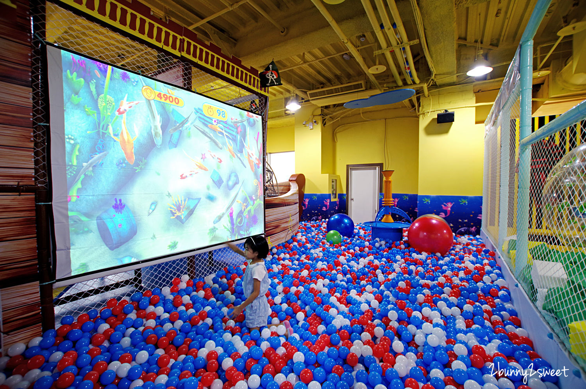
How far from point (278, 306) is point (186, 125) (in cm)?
196

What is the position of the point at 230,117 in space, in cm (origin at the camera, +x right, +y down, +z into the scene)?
(-74, -90, 303)

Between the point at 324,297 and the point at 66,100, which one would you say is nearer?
the point at 66,100

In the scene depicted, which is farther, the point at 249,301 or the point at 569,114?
the point at 249,301

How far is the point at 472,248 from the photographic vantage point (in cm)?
406

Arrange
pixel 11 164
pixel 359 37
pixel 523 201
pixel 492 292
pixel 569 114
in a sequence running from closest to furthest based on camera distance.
pixel 569 114
pixel 11 164
pixel 523 201
pixel 492 292
pixel 359 37

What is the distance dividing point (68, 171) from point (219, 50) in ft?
6.61

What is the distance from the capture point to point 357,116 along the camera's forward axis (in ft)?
23.8

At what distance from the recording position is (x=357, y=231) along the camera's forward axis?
5.49m

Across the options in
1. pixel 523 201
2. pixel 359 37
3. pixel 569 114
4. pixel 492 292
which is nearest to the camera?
pixel 569 114

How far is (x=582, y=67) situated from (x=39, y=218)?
6813 millimetres

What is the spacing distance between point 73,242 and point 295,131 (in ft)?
20.9

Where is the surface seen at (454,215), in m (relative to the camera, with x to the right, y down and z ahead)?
(3.51, 0.46, 5.59)

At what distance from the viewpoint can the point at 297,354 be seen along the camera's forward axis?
170 centimetres

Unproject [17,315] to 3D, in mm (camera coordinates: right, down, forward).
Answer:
(-1772, 781, 1654)

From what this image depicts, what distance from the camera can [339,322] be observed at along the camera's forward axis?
2.07 meters

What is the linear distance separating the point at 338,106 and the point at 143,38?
5.63m

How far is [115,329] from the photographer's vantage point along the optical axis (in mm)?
1896

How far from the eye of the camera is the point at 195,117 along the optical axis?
8.63 ft

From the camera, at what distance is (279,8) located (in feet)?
13.1

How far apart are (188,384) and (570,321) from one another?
209cm

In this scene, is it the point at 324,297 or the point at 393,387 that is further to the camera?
the point at 324,297

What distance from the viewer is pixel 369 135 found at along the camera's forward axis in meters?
7.09
